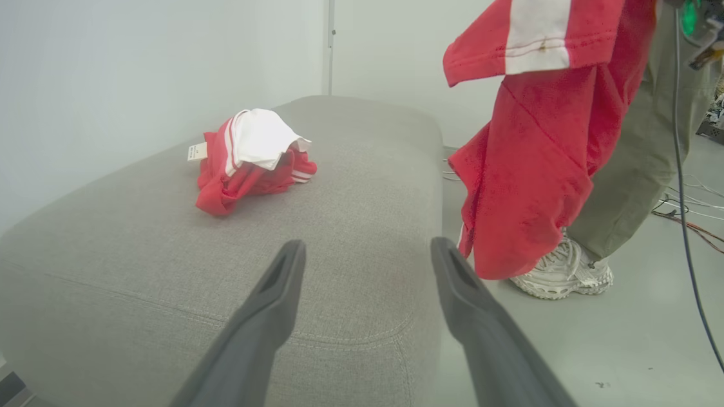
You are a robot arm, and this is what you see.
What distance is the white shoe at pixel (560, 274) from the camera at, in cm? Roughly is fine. 71
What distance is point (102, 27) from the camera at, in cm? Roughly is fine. 52
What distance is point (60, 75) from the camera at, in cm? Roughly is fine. 49
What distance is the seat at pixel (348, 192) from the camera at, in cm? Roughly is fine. 44
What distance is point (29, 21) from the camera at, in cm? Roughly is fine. 42
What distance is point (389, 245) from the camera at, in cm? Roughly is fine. 36
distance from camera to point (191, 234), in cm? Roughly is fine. 35
